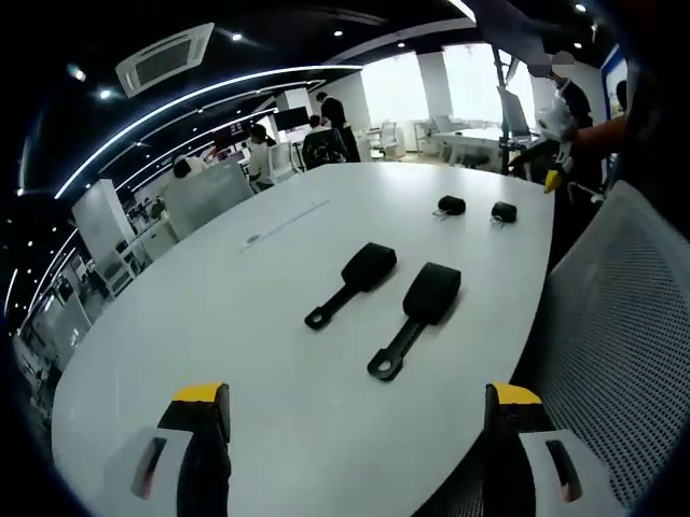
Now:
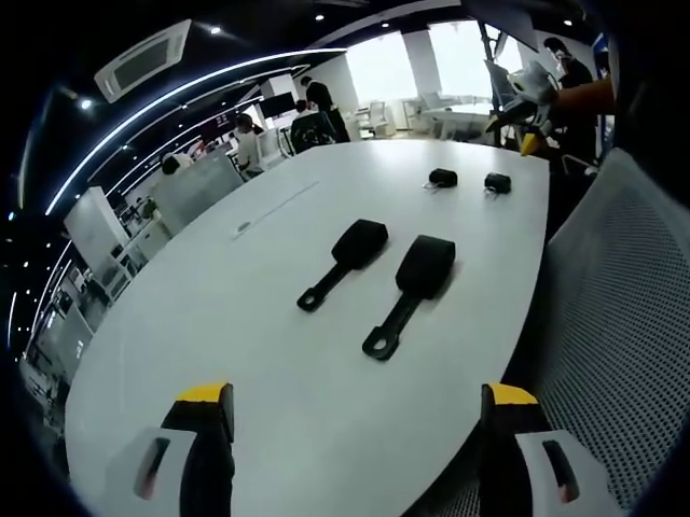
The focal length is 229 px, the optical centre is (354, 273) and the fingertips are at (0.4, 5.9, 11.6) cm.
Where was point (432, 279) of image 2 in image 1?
[438, 306]
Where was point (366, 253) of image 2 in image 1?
[374, 276]
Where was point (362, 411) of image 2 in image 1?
[365, 428]
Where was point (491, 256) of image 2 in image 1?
[495, 285]
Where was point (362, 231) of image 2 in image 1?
[372, 254]
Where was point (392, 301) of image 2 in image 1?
[398, 324]
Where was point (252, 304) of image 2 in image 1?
[259, 318]
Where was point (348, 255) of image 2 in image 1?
[357, 278]
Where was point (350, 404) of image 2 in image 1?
[354, 421]
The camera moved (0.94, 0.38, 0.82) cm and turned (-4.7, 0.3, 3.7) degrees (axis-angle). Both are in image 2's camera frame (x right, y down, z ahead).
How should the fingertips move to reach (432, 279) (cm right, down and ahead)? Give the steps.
Same point in image 1: (438, 306)
Lens distortion: small
With the camera's turn undone = (438, 306) rotated by (4.7, -0.3, -3.7) degrees = (437, 282)
Disparity in x = 437 - 432 = 5 px, too small to triangulate
Estimated depth: about 23.0 cm
Right of the camera: about 8.2 cm
Down from the camera: about 0.6 cm
From the fingertips = (right, down, depth) - fingertips = (8.2, 0.6, 23.0) - (0.4, 5.9, 11.6) = (7.8, -5.3, 11.4) cm
Between the fingers? no
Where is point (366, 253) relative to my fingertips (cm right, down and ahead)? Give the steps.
Same point in image 1: (374, 276)
Lens distortion: small
With the camera's turn undone = (374, 276) rotated by (4.7, -0.3, -3.7) degrees = (372, 256)
Disparity in x = 372 - 366 = 6 px, too small to triangulate
Estimated depth: about 29.8 cm
Right of the camera = (x - centre x) * depth / focal length = (366 - 354) * 29.8 / 229 = 1.6 cm
Down from the camera = (y - centre y) * depth / focal length = (253 - 273) * 29.8 / 229 = -2.6 cm
From the fingertips = (right, down, depth) - fingertips = (1.6, -2.6, 29.8) - (0.4, 5.9, 11.6) = (1.2, -8.5, 18.2) cm
Between the fingers? no
